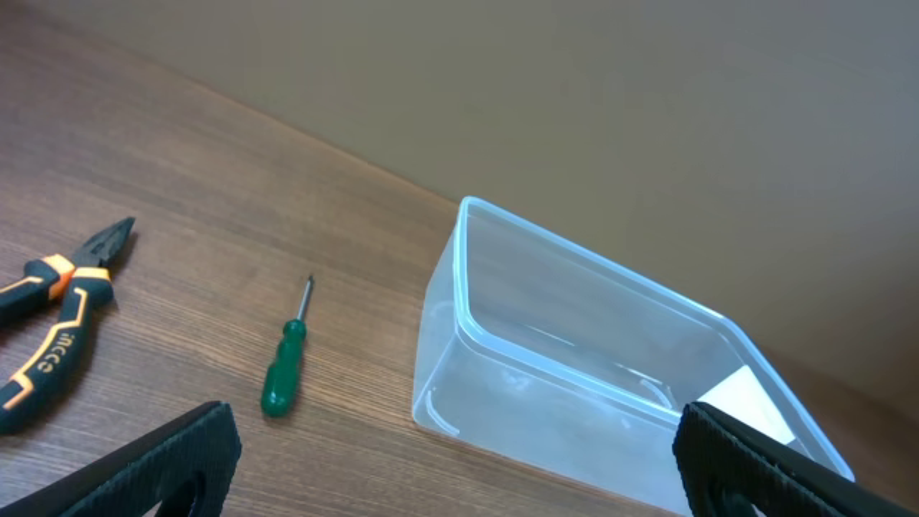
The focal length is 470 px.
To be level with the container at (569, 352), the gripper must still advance 29.3 cm.
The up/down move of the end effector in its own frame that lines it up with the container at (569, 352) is 20.5 cm down.
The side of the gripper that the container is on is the right.
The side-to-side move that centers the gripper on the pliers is 22.1 cm to the left.
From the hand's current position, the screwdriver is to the left.
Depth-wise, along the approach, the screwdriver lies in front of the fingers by 14.1 cm.
